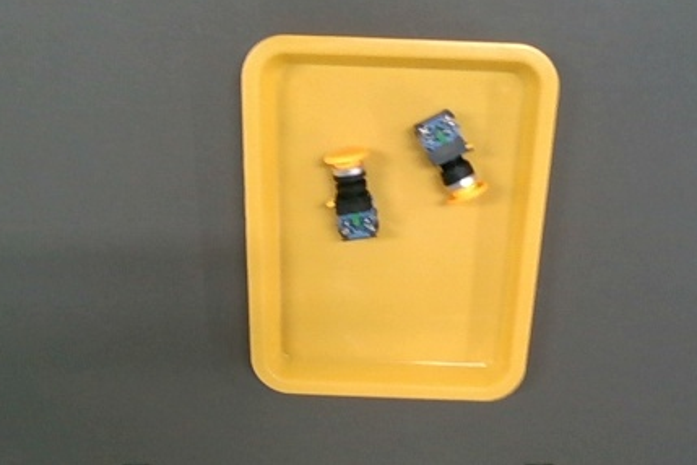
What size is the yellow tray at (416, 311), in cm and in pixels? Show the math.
Actual size ≈ 33.7 cm
Edge pixels: (388, 395), (402, 39)
Size in the image = √((402 − 388)² + (395 − 39)²) = 356 px
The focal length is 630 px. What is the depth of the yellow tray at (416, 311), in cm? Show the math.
Distance = focal length × actual size ÷ size in the image = 630 × 33.7 ÷ 356 = 59.6 cm
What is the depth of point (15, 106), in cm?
57.3
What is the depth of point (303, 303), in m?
0.625
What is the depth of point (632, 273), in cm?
60.7
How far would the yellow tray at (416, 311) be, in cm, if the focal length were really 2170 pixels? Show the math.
Distance = focal length × actual size ÷ size in the image = 2170 × 33.7 ÷ 356 = 205.4 cm
